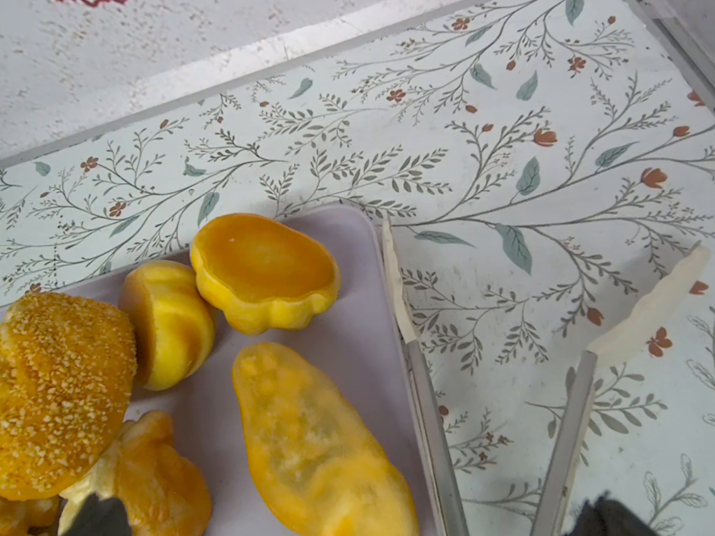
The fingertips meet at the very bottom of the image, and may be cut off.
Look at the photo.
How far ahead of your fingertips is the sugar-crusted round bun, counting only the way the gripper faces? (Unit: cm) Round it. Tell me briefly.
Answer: 10 cm from the fingertips.
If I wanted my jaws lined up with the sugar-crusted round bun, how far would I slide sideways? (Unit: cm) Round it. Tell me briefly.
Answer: My estimate is 14 cm to the left.
